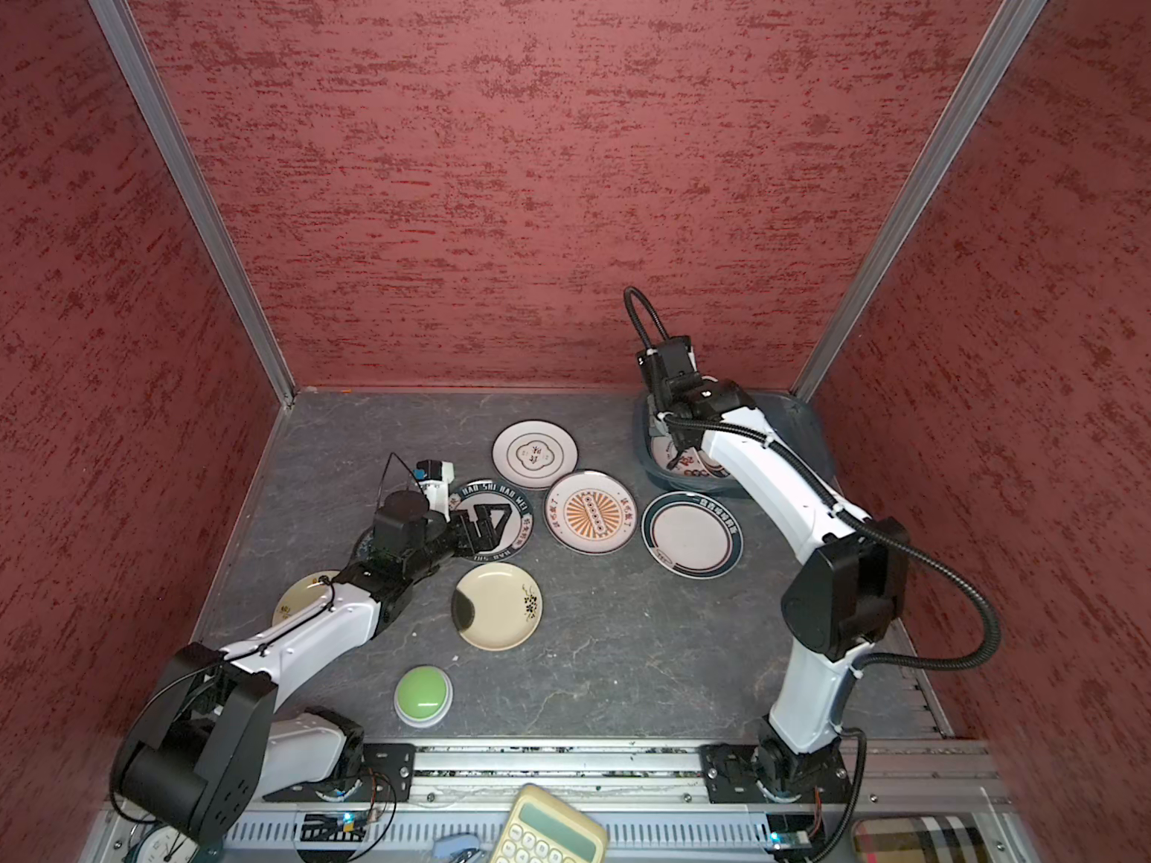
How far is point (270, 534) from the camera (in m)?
1.000
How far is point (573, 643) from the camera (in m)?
0.877
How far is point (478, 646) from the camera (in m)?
0.857
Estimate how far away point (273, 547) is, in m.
0.986
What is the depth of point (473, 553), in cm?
75.9
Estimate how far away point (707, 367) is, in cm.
122.7
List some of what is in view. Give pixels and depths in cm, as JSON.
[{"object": "orange sunburst white plate", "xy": [585, 509], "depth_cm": 103.6}, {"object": "cream yellow plate", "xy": [509, 603], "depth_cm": 91.7}, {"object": "green rim hao shi plate", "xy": [516, 533], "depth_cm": 99.8}, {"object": "white plate black line motif", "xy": [534, 452], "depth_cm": 112.7}, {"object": "green push button", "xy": [423, 695], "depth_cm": 80.1}]
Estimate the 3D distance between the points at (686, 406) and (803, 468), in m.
0.147
